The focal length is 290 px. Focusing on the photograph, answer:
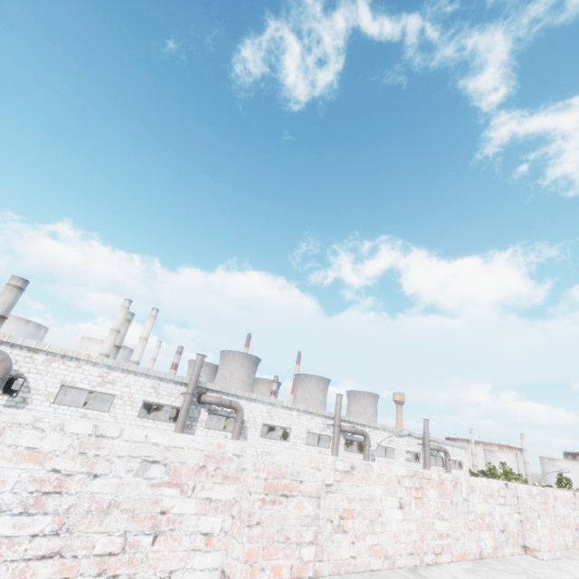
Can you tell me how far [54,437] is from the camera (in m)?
1.59

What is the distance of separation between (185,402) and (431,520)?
1853 cm

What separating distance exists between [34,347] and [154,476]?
19632mm

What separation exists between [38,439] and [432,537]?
364 centimetres

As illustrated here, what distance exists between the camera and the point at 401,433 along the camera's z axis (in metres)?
16.0

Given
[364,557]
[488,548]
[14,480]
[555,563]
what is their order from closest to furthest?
[14,480]
[364,557]
[488,548]
[555,563]

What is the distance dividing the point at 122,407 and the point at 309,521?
19.7 m

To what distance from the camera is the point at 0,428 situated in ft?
4.86

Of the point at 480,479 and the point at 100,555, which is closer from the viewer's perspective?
the point at 100,555

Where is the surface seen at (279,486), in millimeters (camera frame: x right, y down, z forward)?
(-73, 1375, 2023)

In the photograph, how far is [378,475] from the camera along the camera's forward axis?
2820 millimetres

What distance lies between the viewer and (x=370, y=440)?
28641 mm

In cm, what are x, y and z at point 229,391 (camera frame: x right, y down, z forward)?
(-450, 761, 2166)

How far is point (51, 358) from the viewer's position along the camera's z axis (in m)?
16.6

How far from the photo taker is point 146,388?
18859mm

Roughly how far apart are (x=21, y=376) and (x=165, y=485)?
784 inches

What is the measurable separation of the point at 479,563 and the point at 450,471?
37.6 meters

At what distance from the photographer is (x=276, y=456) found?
2072mm

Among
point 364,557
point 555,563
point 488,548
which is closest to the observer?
point 364,557

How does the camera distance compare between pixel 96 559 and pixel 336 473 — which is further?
pixel 336 473

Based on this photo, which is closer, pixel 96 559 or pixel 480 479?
pixel 96 559

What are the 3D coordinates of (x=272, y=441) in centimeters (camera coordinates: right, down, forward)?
(-132, 1194, 2281)

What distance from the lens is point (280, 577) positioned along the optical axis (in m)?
1.86
